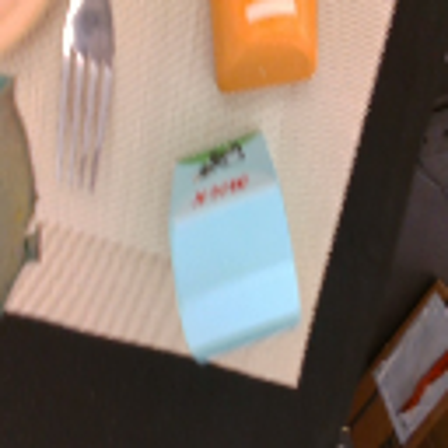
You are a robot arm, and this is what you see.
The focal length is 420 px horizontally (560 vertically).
- the pale blue house-shaped carton width across: 54 mm
